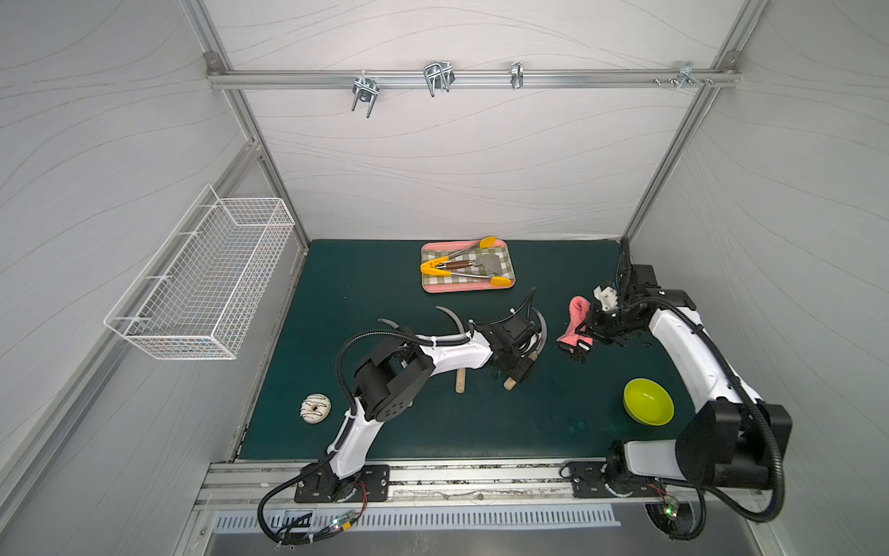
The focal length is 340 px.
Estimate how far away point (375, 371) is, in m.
0.538
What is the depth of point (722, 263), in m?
0.841
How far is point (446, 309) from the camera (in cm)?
105.1
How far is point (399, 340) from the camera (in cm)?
53.8
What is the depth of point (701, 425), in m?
0.439
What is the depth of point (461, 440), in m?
0.861
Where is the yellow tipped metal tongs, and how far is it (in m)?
(429, 267), 1.116 m
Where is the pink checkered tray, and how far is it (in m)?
(458, 265), 1.134 m
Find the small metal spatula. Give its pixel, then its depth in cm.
(492, 262), 116.7 cm
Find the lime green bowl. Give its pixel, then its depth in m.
(648, 402), 0.866 m
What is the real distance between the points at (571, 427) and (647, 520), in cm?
21.8
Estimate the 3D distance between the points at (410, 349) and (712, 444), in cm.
42.3
